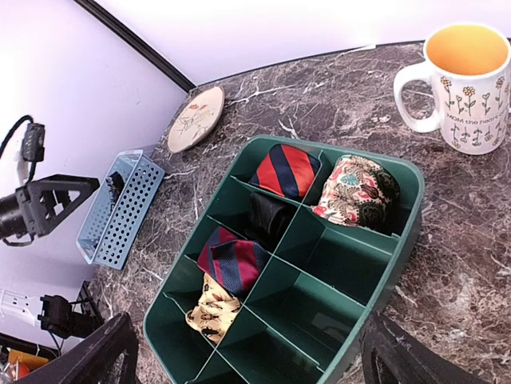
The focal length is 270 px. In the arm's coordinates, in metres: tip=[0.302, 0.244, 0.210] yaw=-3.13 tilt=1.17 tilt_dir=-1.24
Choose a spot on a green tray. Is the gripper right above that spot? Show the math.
Green tray: at (329, 274)
Spot straight below the gripper: (346, 340)
Offset right in the picture ≈ -0.036 m
Offset up in the picture ≈ 0.081 m
Picture right, in the arm's axes = (cos(yaw), sin(yaw)) = (cos(-3.13), sin(-3.13)) = (-1.000, -0.012)
Picture up, in the arm's axes = (-sin(yaw), cos(yaw)) = (0.012, -1.000)
Move = offset right × picture right + offset up × picture up = -0.036 × (-1.000, -0.012) + 0.081 × (0.012, -1.000) = (0.037, -0.081) m
Goal = tip + move = (0.302, 0.244) + (0.037, -0.081) = (0.339, 0.163) m
Length of the move = √(0.037² + (-0.081)²) = 0.089 m
Lined up (within 0.02 m)? 0.089 ≥ 0.02, so no
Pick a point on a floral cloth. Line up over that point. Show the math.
Floral cloth: at (361, 191)
Spot straight below the gripper: (346, 340)
Offset right in the picture ≈ 0.033 m
Offset up in the picture ≈ 0.122 m
Picture right, in the arm's axes = (cos(yaw), sin(yaw)) = (cos(-3.13), sin(-3.13)) = (-1.000, -0.012)
Picture up, in the arm's axes = (-sin(yaw), cos(yaw)) = (0.012, -1.000)
Move = offset right × picture right + offset up × picture up = 0.033 × (-1.000, -0.012) + 0.122 × (0.012, -1.000) = (-0.032, -0.122) m
Goal = tip + move = (0.302, 0.244) + (-0.032, -0.122) = (0.270, 0.122) m
Length of the move = √((-0.032)² + (-0.122)²) = 0.126 m
Lined up before the move (within 0.02 m)? 0.126 ≥ 0.02, so no
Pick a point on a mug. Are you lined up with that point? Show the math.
Mug: at (465, 68)
Spot straight below the gripper: (346, 340)
Offset right in the picture ≈ 0.193 m
Offset up in the picture ≈ 0.212 m
Picture right, in the arm's axes = (cos(yaw), sin(yaw)) = (cos(-3.13), sin(-3.13)) = (-1.000, -0.012)
Picture up, in the arm's axes = (-sin(yaw), cos(yaw)) = (0.012, -1.000)
Move = offset right × picture right + offset up × picture up = 0.193 × (-1.000, -0.012) + 0.212 × (0.012, -1.000) = (-0.190, -0.214) m
Goal = tip + move = (0.302, 0.244) + (-0.190, -0.214) = (0.112, 0.030) m
Length of the move = √((-0.190)² + (-0.214)²) = 0.286 m
Lined up (within 0.02 m)? 0.286 ≥ 0.02, so no
